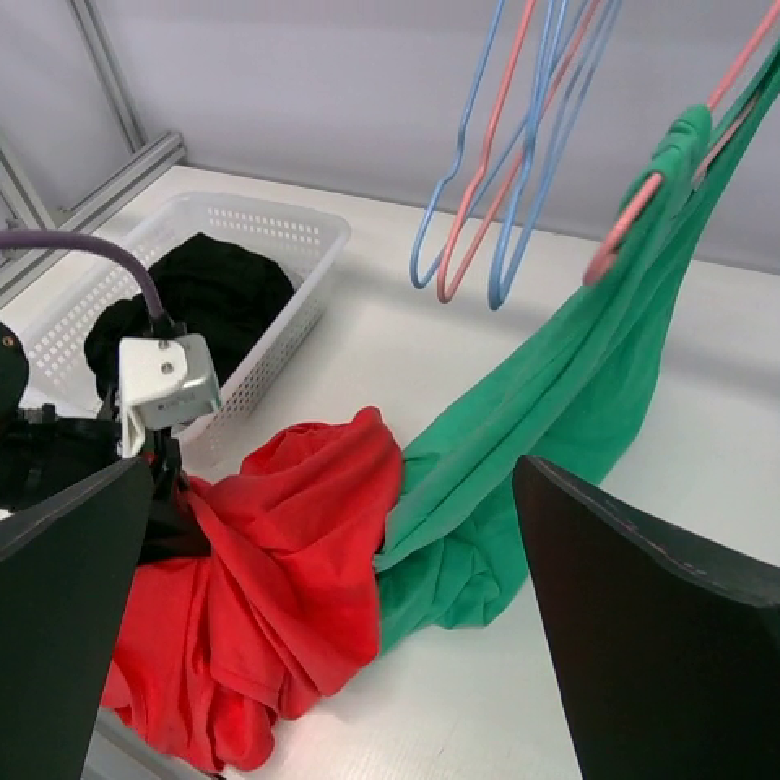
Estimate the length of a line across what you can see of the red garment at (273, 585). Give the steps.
Real size ≈ 14.0 cm
Edge pixels: (179, 560), (377, 613)
Apparent size = √((377 - 179)² + (613 - 560)²) = 205 px
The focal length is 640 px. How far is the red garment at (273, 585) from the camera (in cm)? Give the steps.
Distance = focal length · real size / apparent size = 640 · 14.0 / 205 = 43.7 cm
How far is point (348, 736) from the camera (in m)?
0.47
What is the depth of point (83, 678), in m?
0.11
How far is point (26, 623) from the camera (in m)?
0.09
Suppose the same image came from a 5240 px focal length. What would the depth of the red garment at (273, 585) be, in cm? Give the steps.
Distance = focal length · real size / apparent size = 5240 · 14.0 / 205 = 357.9 cm
